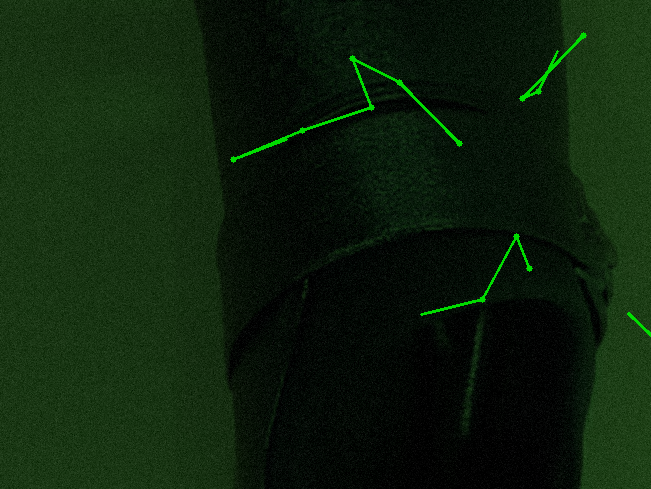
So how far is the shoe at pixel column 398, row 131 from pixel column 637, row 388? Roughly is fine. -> Approximately 161 mm.
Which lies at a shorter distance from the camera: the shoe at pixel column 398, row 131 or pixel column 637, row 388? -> It looks like the shoe at pixel column 398, row 131 is nearer.
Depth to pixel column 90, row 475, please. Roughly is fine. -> Looks like 227 mm.
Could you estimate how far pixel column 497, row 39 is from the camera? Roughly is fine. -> About 167 mm from the camera.
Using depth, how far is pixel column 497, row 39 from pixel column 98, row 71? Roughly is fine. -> 95 mm
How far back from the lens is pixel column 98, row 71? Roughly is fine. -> I'd estimate 203 mm.
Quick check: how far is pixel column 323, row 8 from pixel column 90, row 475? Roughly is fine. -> About 142 mm.
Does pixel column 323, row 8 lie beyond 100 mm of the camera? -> Yes
